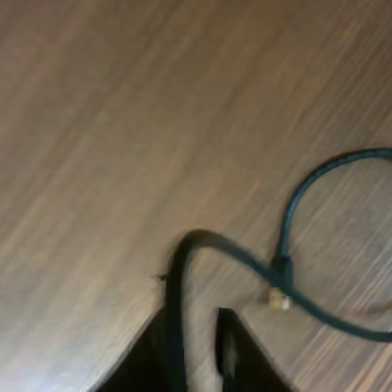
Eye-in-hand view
> What is the depth gap between the gripper fingertips and the small pale plug seen at [280, 296], along the approach direction only in mm?
109 millimetres
> Is the target, the small pale plug seen at [280, 296], left or right of where the fingers are?
right
